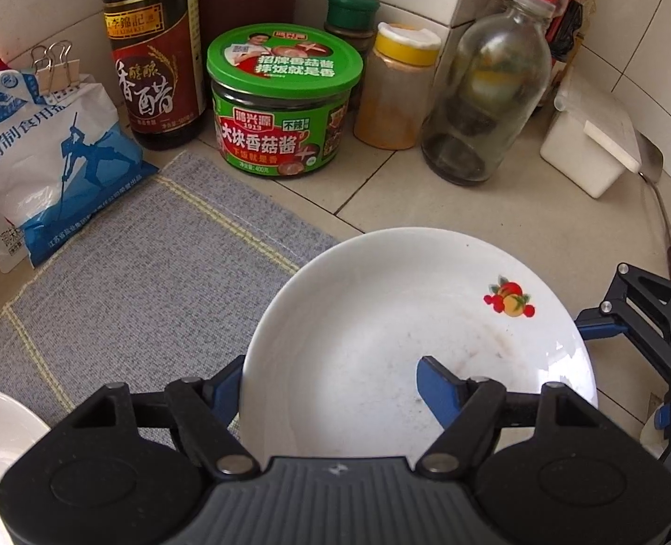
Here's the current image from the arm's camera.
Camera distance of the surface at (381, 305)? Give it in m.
0.171 metres.
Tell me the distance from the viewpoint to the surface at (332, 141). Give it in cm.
23.3 centimetres.
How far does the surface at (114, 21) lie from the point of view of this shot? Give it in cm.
14.3 centimetres.
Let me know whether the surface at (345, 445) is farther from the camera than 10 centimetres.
Yes.
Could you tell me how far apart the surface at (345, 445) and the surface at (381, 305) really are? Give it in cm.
7.0 centimetres.
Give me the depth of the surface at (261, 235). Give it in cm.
21.0 centimetres.
